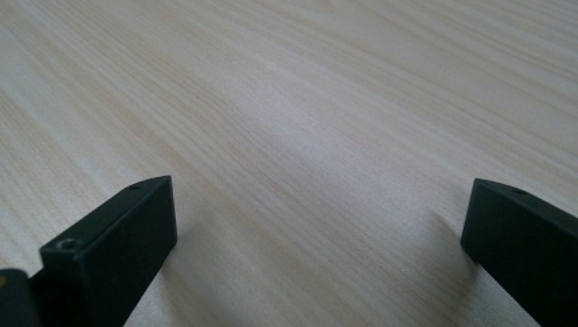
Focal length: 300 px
Estimate the true distance between the spot at pixel (17, 124) and the spot at pixel (451, 111). No need to be exact. 175 millimeters
distance from camera to the spot at pixel (503, 284)? No need to be exact. 68 millimeters
Give the depth of the spot at pixel (231, 217) relative to the camera. No need to be exact. 100 millimeters
From the camera's point of view, which is nearer: the spot at pixel (528, 239) or the spot at pixel (17, 124)? The spot at pixel (528, 239)
What depth does the camera see the spot at pixel (451, 111) at? No need to be exact. 120 millimeters
Where along the depth axis is the spot at pixel (499, 111), counting from the camera? No need to be exact. 120 millimeters
So how far away from us is the spot at pixel (205, 97) in this picture? No need to be exact. 123 millimeters
